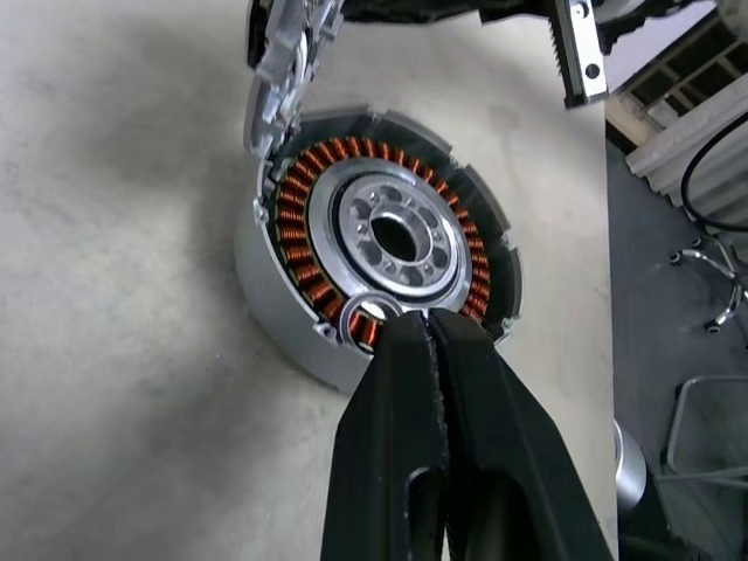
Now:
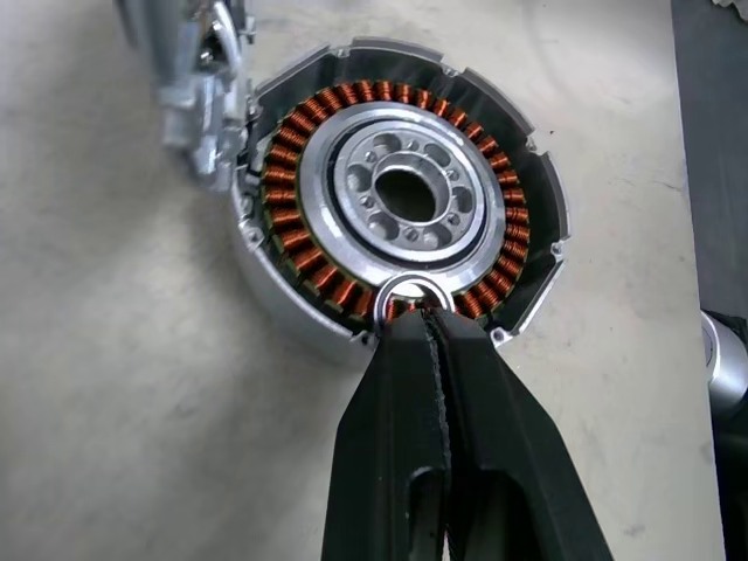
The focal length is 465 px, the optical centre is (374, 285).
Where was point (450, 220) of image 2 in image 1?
[425, 269]
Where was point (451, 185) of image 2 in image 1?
[433, 243]
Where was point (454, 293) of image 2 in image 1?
hidden
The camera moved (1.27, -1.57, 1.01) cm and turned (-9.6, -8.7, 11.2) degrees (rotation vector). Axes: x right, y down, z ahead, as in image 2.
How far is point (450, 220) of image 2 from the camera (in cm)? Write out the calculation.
Same point in image 1: (425, 269)
Lens distortion: small
With the camera's turn undone = (425, 269) rotated by (9.6, 8.7, -11.2) degrees = (488, 171)
Parallax in y = 171 − 220 = -49 px
Pixels from centre = 171 − 285 = -114 px
Depth = (focal length × move down − pixels from centre × move ahead) / parallax = (465 × (-1.57) − (-114) × 1.01) / (-49) = (-730.05 − (-115.14)) / (-49) = -614.91 / (-49) = 12.5 cm
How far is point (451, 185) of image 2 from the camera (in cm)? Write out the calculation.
Same point in image 1: (433, 243)
Lens distortion: small
With the camera's turn undone = (433, 243) rotated by (9.6, 8.7, -11.2) degrees = (492, 142)
Parallax in y = 142 − 185 = -43 px
Pixels from centre = 142 − 285 = -143 px
Depth = (focal length × move down − pixels from centre × move ahead) / parallax = (465 × (-1.57) − (-143) × 1.01) / (-43) = (-730.05 − (-144.43)) / (-43) = -585.62 / (-43) = 13.6 cm
